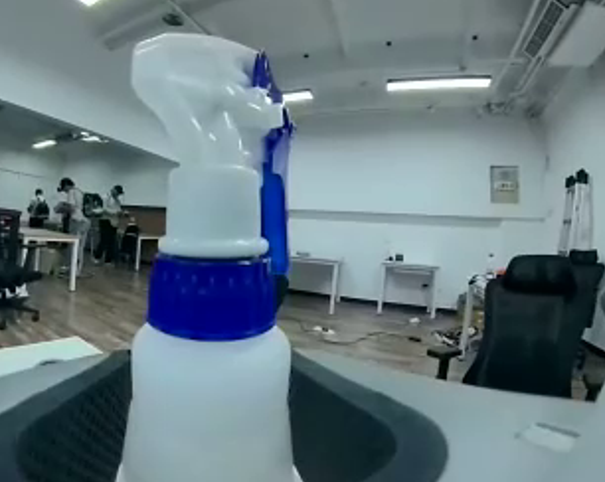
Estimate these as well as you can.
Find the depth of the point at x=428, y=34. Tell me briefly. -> Depth: 3.05 m.
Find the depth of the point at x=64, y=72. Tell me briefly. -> Depth: 2.29 m.
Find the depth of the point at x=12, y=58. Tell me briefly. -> Depth: 1.68 m.
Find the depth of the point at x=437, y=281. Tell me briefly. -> Depth: 4.55 m.
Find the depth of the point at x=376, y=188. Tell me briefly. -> Depth: 4.64 m.
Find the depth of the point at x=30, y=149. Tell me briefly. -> Depth: 3.57 m.
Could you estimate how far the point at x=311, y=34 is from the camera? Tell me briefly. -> Around 3.12 m.
